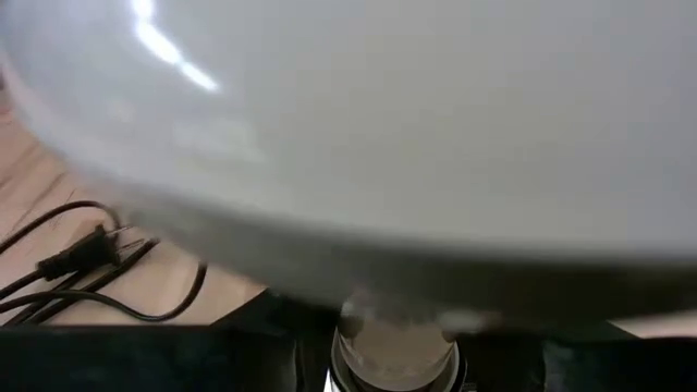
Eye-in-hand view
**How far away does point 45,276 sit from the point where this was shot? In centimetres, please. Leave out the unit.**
22

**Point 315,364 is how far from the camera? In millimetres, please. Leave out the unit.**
68

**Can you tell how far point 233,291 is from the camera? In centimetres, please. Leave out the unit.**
22

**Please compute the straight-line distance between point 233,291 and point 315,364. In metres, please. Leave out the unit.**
0.16

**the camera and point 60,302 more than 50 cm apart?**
Nope

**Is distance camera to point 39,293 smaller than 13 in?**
Yep

